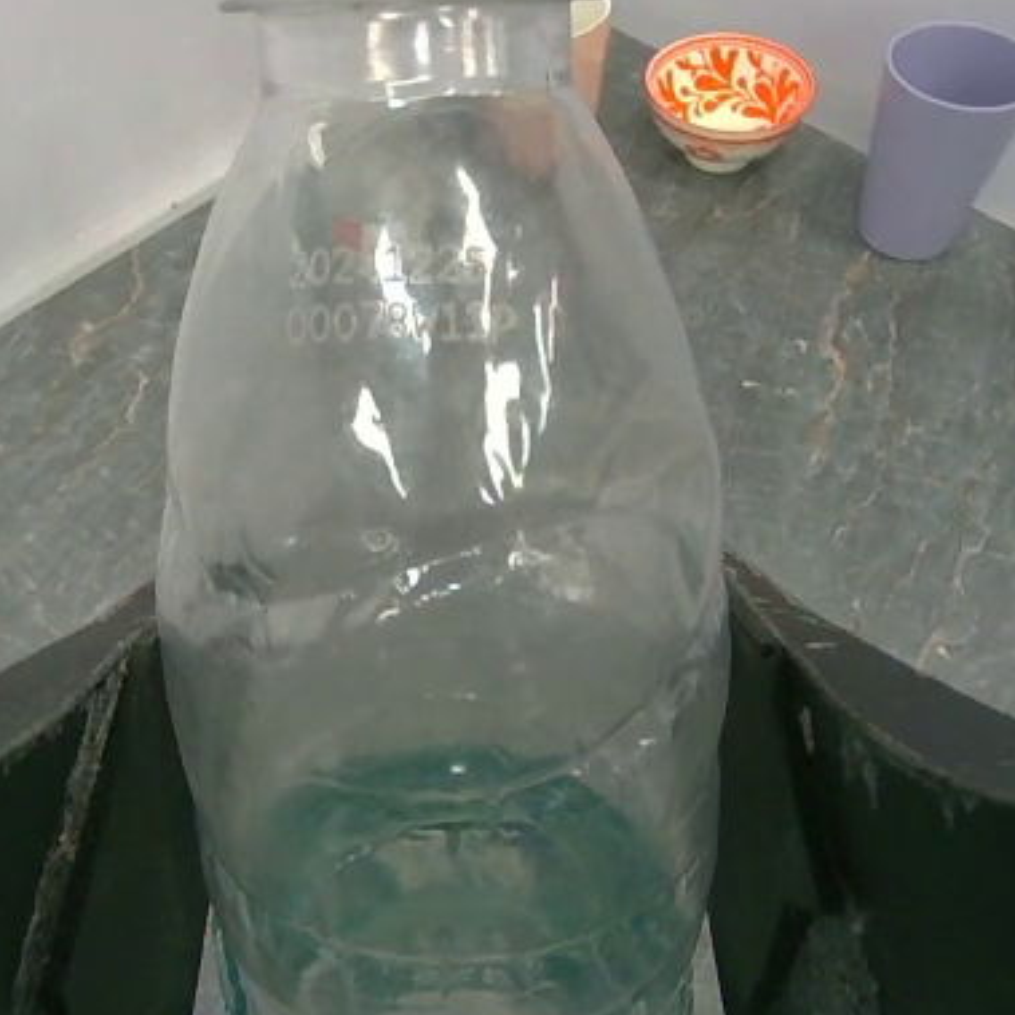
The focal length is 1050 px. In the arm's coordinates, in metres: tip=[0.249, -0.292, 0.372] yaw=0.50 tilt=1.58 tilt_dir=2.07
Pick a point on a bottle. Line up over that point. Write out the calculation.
Bottle: pixel (440, 569)
Where the gripper would land: (464, 557)
Error right in the picture: about 0.001 m
Error up in the picture: about -0.037 m
Picture right, in the arm's axes = (cos(yaw), sin(yaw)) = (cos(0.50), sin(0.50)) = (0.878, 0.479)
Picture up, in the arm's axes = (-sin(yaw), cos(yaw)) = (-0.479, 0.878)
Move = error right * picture right + error up * picture up = 0.001 * (0.878, 0.479) + (-0.037) * (-0.479, 0.878) = (0.019, -0.032) m
Target = tip + move = (0.249, -0.292) + (0.019, -0.032) = (0.268, -0.324) m
Distance to move = sqrt(0.019^2 + (-0.032)^2) = 0.037 m
Lined up to begin with (within 0.02 m)? 0.037 >= 0.02, so no
